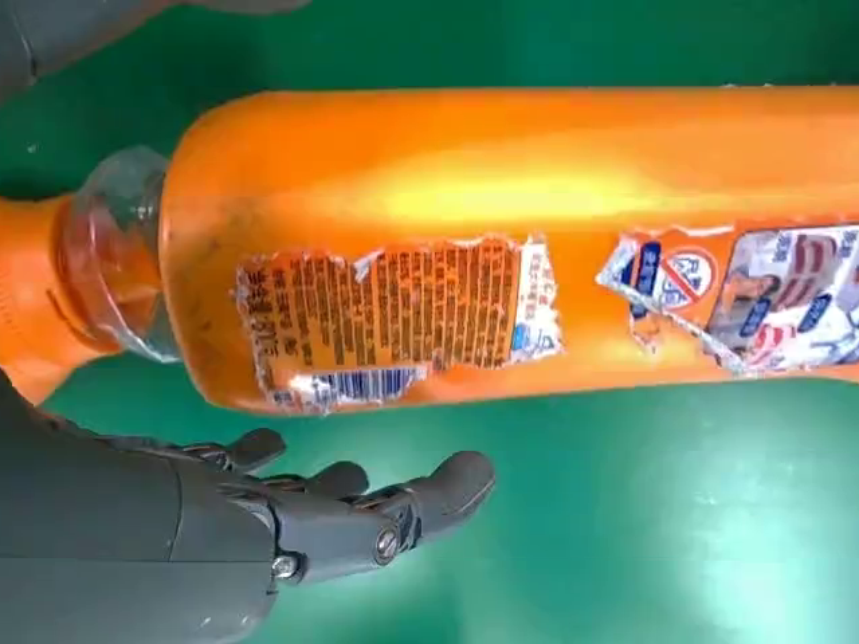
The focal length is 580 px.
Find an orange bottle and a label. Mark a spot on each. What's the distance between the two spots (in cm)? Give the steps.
Orange bottle: pixel (455, 244), depth ≈ 12.7 cm
Label: pixel (360, 325), depth ≈ 13.6 cm
Gap in the image plane ≈ 2.7 cm
Depth gap = 13.6 - 12.7 = 0.9 cm
Total distance = √(gap in the image plane² + depth gap²) = √(2.7² + 0.9²) = 2.8 cm
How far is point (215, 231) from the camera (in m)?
0.127
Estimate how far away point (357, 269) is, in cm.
12.9
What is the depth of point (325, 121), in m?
0.130
